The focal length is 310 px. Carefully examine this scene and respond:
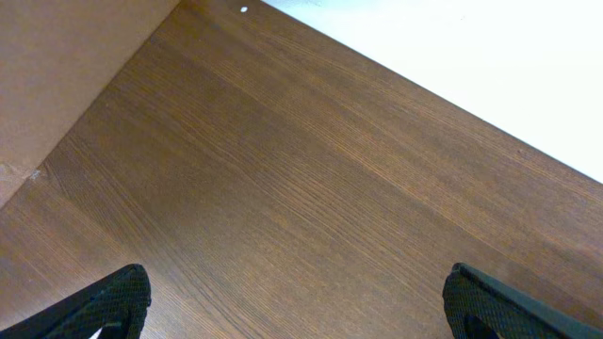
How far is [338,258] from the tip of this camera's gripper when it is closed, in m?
0.318

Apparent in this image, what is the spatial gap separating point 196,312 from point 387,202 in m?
0.290

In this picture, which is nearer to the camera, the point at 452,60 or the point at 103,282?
the point at 103,282

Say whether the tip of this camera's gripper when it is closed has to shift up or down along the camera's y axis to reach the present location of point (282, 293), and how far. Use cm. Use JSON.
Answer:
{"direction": "down", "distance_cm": 12.4}

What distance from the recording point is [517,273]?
1.240ft

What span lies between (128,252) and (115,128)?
7.60 inches

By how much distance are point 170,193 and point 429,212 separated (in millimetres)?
360

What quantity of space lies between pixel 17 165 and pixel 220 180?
11.75 inches

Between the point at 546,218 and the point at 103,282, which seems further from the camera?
the point at 546,218

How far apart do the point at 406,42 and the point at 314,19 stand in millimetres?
150

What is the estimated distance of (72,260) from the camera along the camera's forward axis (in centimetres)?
42.6

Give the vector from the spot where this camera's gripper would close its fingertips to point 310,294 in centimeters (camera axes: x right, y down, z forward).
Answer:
(1.1, 12.4, 29.5)

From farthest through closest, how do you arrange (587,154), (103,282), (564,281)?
1. (587,154)
2. (564,281)
3. (103,282)

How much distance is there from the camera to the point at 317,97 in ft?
1.504

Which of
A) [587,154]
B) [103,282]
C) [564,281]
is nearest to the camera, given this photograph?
[103,282]

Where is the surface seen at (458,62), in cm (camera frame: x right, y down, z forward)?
(22.6, -15.7, 44.2)

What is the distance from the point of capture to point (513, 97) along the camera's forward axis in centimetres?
42.7

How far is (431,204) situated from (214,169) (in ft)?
0.999

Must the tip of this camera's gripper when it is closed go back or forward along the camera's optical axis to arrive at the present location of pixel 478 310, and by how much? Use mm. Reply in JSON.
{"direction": "back", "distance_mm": 17}

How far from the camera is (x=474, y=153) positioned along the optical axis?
1.377 ft

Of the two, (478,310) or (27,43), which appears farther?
(27,43)

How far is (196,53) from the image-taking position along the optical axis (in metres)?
0.495

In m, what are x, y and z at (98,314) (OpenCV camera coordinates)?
(-0.048, 0.034, 0.072)

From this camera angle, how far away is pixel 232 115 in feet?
1.515

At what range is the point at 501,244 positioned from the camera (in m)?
0.388

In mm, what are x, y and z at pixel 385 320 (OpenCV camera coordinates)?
(102, 186, 376)

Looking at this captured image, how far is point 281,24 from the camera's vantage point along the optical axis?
1.628 feet
